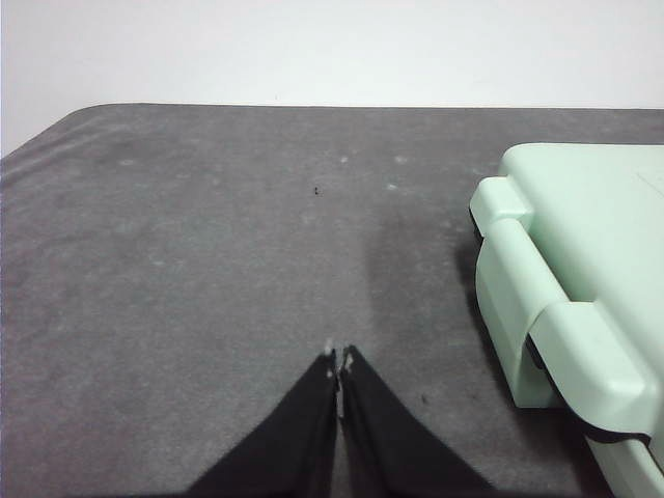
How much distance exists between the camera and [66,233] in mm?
385

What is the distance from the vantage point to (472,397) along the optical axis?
0.26m

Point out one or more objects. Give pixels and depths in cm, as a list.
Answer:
- flat mint-green lidded griddle [581,270]: 21.5 cm

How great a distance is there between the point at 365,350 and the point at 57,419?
166 mm

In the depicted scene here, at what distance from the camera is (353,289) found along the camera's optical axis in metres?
0.33

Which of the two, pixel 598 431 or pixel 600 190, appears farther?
pixel 600 190

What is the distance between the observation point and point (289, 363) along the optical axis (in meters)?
0.27

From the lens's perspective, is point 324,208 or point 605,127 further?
point 605,127

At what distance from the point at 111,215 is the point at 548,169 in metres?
0.35

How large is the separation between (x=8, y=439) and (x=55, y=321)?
86 millimetres

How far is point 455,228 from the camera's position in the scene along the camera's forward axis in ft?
1.32

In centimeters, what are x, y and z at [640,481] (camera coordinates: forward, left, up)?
(16.6, -10.6, -8.2)

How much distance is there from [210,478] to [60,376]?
0.24 m

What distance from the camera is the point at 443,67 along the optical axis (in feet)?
2.19

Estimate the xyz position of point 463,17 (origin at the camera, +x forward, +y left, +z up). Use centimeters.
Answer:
(63.0, -16.4, 31.0)

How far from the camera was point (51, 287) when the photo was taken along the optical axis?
1.075 ft

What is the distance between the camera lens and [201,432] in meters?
0.23

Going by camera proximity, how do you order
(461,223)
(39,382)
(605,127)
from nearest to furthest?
1. (39,382)
2. (461,223)
3. (605,127)
